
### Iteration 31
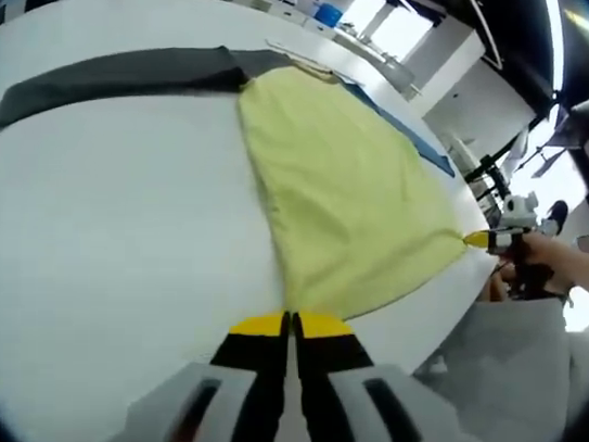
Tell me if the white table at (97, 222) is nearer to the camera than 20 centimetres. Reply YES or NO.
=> YES
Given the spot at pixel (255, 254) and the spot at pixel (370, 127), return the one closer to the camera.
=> The spot at pixel (255, 254)
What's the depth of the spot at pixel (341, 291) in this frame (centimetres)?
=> Approximately 15.2 centimetres

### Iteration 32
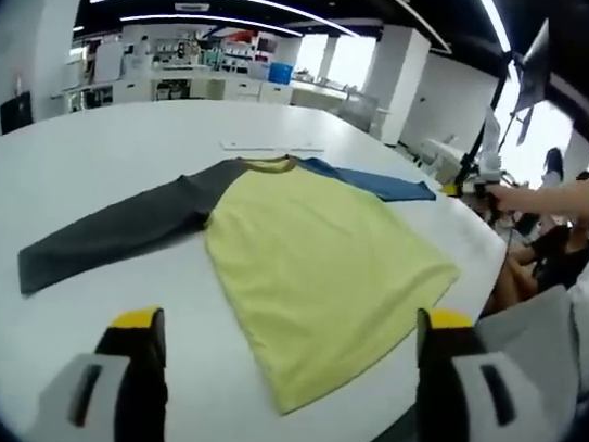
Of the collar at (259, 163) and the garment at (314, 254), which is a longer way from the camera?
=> The collar
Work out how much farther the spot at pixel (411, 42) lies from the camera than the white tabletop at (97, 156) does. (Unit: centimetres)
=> Approximately 250.6 centimetres
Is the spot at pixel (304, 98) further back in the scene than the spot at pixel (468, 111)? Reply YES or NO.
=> NO
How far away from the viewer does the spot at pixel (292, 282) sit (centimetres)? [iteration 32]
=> Approximately 25.8 centimetres
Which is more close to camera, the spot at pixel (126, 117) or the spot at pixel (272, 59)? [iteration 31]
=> The spot at pixel (126, 117)
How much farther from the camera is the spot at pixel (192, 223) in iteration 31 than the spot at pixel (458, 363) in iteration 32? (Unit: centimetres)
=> 7.4 centimetres
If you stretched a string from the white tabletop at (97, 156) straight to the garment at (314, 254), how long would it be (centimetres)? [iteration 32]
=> Approximately 51.3 centimetres
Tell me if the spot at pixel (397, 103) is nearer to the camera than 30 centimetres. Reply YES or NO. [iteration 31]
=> NO
